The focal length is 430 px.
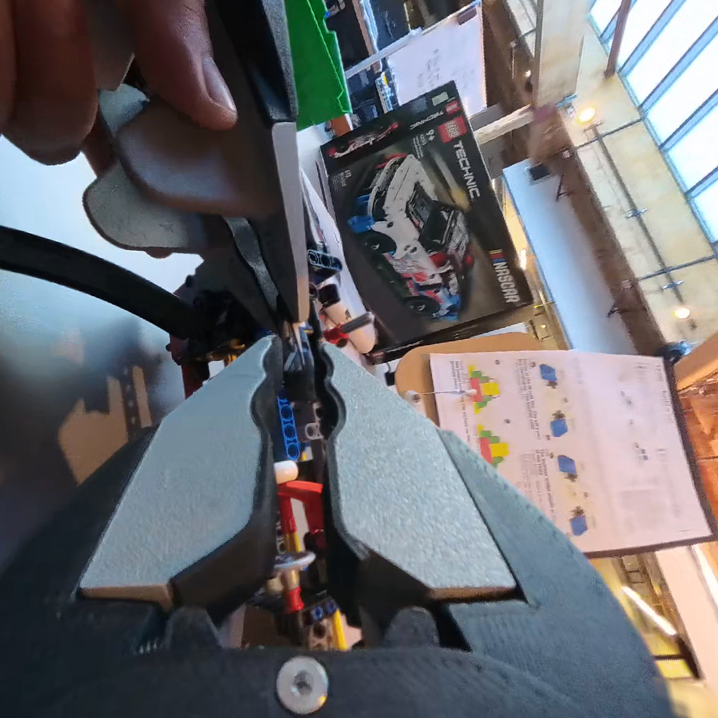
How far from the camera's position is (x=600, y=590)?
0.07 metres

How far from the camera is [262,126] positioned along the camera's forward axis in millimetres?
136

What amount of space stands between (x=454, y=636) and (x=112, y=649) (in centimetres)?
4.6

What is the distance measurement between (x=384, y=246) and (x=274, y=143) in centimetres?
67.0

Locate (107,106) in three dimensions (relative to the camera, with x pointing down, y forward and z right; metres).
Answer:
(-0.085, 0.141, -0.086)

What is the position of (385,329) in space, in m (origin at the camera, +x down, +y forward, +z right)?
(-0.045, 0.741, 0.035)

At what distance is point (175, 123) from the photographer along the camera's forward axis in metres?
0.12

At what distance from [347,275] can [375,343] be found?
4.79 inches

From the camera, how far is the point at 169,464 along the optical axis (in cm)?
8.0

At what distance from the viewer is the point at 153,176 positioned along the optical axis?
0.12 metres

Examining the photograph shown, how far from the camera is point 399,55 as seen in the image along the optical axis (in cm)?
307.2

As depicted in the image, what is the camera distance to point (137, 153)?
0.370 feet

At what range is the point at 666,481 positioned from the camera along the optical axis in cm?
71.0

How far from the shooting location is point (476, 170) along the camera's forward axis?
777mm

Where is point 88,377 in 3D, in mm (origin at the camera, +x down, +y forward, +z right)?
(9, 182, -125)

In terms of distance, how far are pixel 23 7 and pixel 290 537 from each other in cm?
17.9
